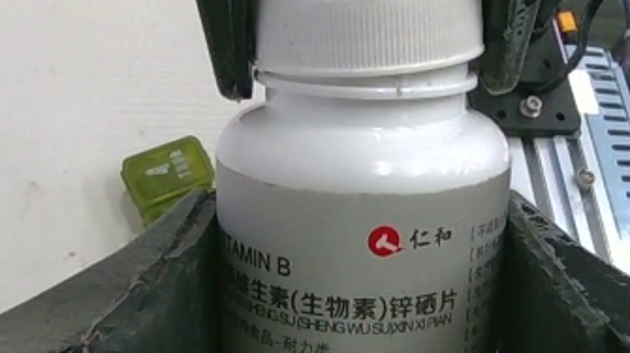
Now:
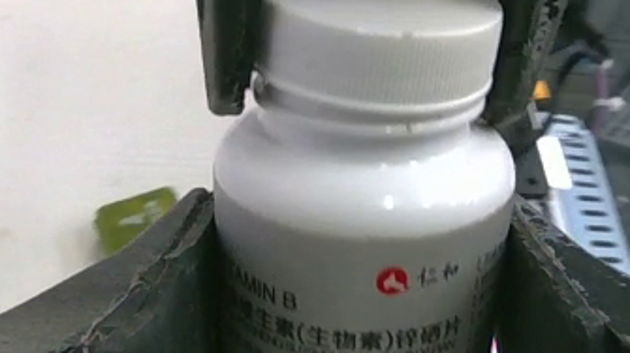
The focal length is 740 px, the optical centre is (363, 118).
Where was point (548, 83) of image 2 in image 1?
[573, 15]
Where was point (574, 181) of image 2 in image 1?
[604, 115]
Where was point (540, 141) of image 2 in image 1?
[571, 75]
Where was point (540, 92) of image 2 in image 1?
[566, 25]
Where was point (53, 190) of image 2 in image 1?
[80, 141]
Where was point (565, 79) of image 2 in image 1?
[594, 9]
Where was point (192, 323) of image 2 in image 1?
on the gripper
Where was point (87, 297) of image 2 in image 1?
on the gripper
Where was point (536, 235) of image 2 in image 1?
on the gripper
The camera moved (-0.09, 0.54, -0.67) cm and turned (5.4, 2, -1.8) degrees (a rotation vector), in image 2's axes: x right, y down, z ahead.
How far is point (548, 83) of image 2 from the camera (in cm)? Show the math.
In image 1: (573, 15)
Lens distortion: small
Without the rotation = (573, 15) rotated by (-5.4, -2, 1.8) degrees = (546, 92)
Shift in y = 92 - 83 = 9 px, too small to triangulate
Estimated depth ~ 54.3 cm
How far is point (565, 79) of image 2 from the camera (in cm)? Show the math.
In image 1: (594, 9)
Lens distortion: small
Without the rotation = (594, 9) rotated by (-5.4, -2, 1.8) degrees = (566, 87)
Shift in y = 87 - 79 = 8 px, too small to triangulate
Estimated depth ~ 54.5 cm
